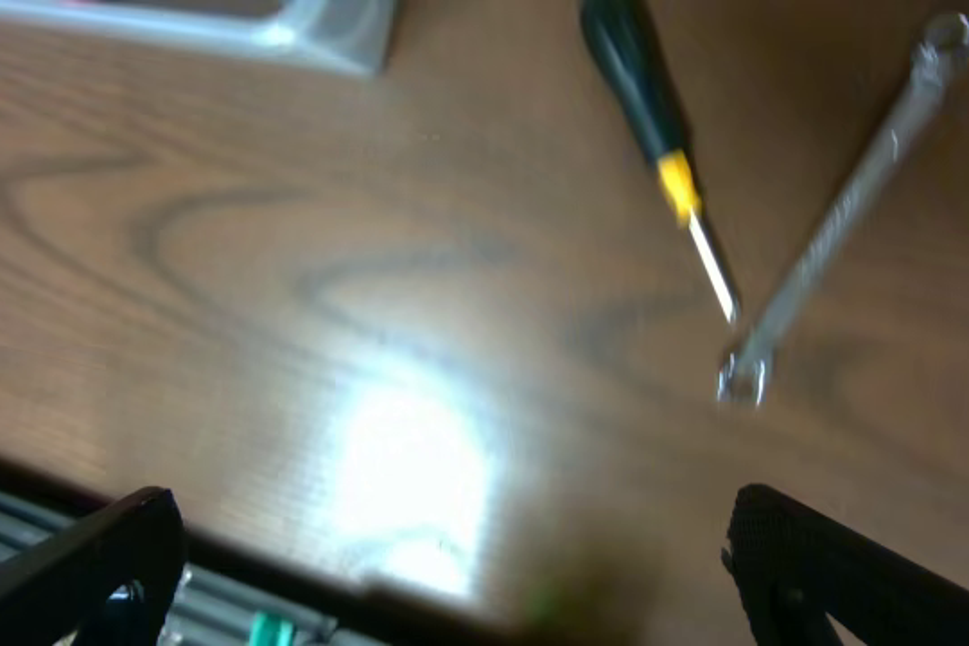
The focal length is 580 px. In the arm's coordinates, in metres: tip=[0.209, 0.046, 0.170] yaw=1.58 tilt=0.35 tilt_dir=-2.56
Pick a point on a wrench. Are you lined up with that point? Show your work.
Wrench: pixel (942, 52)
Spot straight below the gripper: (523, 344)
Offset right in the picture ≈ 0.158 m
Offset up in the picture ≈ 0.121 m
Picture right, in the arm's axes = (cos(yaw), sin(yaw)) = (cos(1.58), sin(1.58)) = (-0.009, 1.000)
Picture up, in the arm's axes = (-sin(yaw), cos(yaw)) = (-1.000, -0.009)
Move = offset right × picture right + offset up × picture up = 0.158 × (-0.009, 1.000) + 0.121 × (-1.000, -0.009) = (-0.122, 0.157) m
Target = tip + move = (0.209, 0.046) + (-0.122, 0.157) = (0.087, 0.203) m
Length of the move = √((-0.122)² + 0.157²) = 0.199 m
Lined up (within 0.02 m)? 0.199 ≥ 0.02, so no
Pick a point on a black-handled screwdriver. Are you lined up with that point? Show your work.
Black-handled screwdriver: pixel (619, 36)
Spot straight below the gripper: (523, 344)
Offset right in the picture ≈ 0.037 m
Offset up in the picture ≈ 0.128 m
Picture right, in the arm's axes = (cos(yaw), sin(yaw)) = (cos(1.58), sin(1.58)) = (-0.009, 1.000)
Picture up, in the arm's axes = (-sin(yaw), cos(yaw)) = (-1.000, -0.009)
Move = offset right × picture right + offset up × picture up = 0.037 × (-0.009, 1.000) + 0.128 × (-1.000, -0.009) = (-0.128, 0.036) m
Target = tip + move = (0.209, 0.046) + (-0.128, 0.036) = (0.081, 0.082) m
Length of the move = √((-0.128)² + 0.036²) = 0.133 m
Lined up (within 0.02 m)? 0.133 ≥ 0.02, so no
